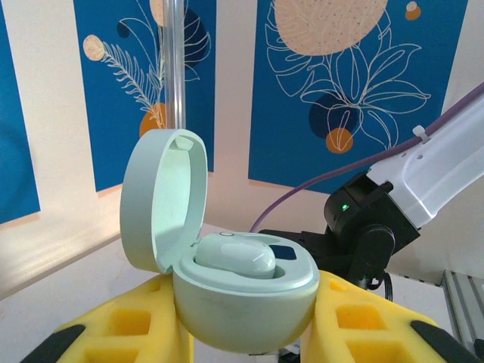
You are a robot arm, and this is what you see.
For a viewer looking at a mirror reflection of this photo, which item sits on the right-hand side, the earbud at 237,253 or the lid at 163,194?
the lid
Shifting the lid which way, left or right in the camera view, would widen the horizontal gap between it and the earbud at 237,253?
left
